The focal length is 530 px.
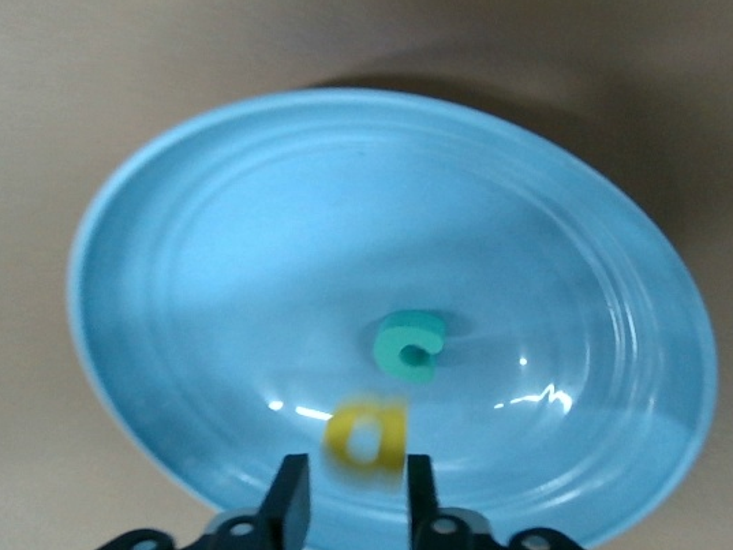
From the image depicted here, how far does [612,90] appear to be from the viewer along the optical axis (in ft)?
0.41

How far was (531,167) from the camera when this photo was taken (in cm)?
12.8

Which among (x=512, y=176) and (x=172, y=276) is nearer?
(x=512, y=176)

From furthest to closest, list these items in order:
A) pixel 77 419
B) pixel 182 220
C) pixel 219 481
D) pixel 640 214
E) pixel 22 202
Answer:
pixel 77 419 > pixel 219 481 > pixel 22 202 > pixel 182 220 > pixel 640 214

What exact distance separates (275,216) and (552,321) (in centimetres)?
8.7

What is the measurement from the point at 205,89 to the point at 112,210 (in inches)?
1.67

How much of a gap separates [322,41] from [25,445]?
24.7 centimetres

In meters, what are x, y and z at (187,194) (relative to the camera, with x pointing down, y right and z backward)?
(-0.023, -0.051, -0.153)

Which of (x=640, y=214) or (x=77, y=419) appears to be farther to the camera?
(x=77, y=419)

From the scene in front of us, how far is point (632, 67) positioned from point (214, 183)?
0.11 metres

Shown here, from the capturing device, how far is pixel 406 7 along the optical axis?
124mm

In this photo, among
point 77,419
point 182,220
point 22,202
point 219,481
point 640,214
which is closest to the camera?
point 640,214

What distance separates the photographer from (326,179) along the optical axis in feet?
0.47

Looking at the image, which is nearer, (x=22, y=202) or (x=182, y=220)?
(x=182, y=220)

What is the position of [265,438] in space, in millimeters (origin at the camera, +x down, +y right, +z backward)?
(63, -39, -205)

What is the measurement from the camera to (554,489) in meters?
0.18

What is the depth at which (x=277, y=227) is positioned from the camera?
157mm

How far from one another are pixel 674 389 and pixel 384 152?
0.349 feet

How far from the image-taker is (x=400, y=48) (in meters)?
0.13

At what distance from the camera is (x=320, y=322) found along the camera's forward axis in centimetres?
17.4

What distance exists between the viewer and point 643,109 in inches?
4.94

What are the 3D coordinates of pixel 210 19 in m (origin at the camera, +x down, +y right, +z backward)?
(-0.064, -0.039, -0.135)

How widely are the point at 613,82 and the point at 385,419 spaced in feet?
0.39
